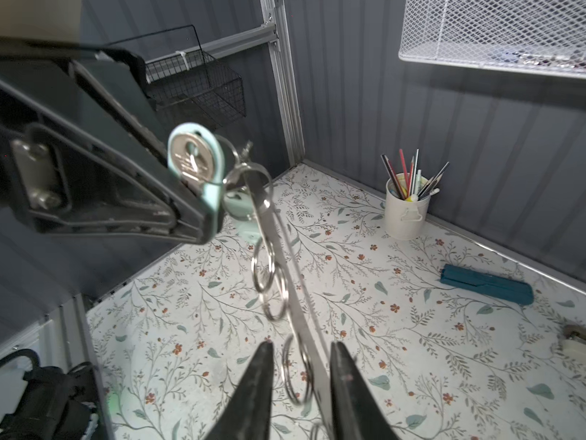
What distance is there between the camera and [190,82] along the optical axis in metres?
0.584

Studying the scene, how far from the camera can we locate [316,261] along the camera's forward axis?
0.576 m

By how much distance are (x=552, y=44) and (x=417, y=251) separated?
0.377 metres

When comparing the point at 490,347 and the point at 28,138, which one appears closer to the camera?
the point at 28,138

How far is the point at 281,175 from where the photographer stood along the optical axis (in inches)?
35.13

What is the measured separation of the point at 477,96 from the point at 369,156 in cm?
28.8

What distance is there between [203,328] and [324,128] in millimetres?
608

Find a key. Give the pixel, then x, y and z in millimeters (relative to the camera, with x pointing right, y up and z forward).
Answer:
(195, 160), at (-34, 20, 88)

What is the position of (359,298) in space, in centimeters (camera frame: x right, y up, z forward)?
(13.4, -14.8, 49.5)

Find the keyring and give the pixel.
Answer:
(258,276)

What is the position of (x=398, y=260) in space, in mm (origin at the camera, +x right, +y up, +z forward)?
(234, -83, 539)

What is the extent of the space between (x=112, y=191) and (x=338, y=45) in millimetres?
628

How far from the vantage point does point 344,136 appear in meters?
0.720

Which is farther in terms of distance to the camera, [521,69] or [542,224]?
[542,224]

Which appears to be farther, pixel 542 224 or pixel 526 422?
pixel 542 224

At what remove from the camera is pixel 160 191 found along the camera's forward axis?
0.316ft

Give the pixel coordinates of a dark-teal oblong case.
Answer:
(486, 290)

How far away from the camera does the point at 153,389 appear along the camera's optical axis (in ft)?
1.482

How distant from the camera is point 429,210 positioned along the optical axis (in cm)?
63.5

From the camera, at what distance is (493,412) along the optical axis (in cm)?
34.5
